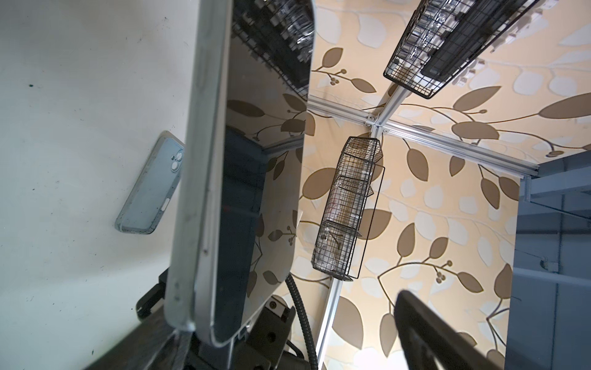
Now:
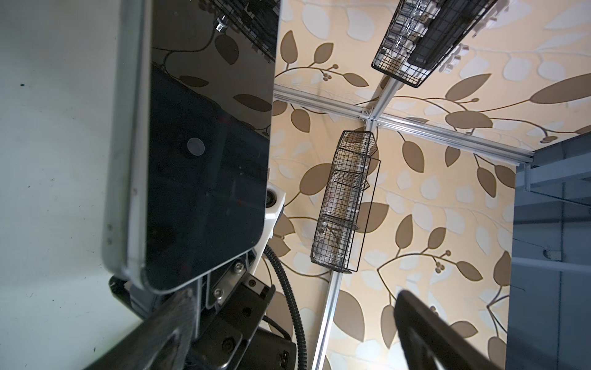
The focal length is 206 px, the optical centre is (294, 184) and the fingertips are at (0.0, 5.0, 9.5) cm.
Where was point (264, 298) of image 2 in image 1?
[285, 321]
